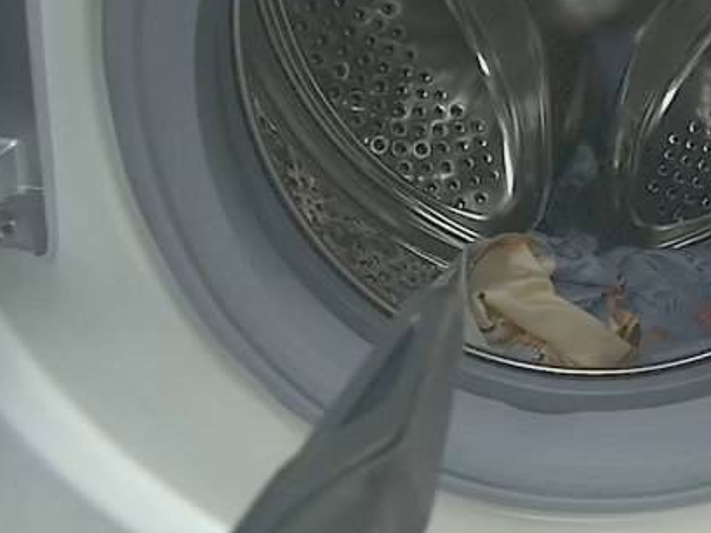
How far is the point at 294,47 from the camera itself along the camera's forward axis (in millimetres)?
637

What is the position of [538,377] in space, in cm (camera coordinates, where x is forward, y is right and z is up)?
(43.3, 8.8, -5.7)

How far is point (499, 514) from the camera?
0.39 metres

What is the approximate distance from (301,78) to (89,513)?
0.35 metres

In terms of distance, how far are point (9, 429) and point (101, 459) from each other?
0.04 meters

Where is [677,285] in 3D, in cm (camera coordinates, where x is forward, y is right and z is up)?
(52.5, 19.9, -1.4)

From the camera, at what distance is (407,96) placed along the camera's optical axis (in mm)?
652

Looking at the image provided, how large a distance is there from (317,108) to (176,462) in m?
0.33

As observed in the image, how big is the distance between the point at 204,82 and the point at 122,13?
32 mm

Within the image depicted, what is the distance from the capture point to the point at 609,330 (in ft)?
1.50

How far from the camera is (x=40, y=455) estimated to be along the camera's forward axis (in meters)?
0.39

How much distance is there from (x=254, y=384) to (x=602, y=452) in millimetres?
147

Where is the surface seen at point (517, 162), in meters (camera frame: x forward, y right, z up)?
(0.669, 0.120, 0.081)

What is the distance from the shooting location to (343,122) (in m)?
0.66

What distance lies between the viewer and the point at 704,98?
23.96 inches

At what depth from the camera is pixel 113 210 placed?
1.102 feet

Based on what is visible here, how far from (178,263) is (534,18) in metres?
0.37

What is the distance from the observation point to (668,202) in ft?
2.16
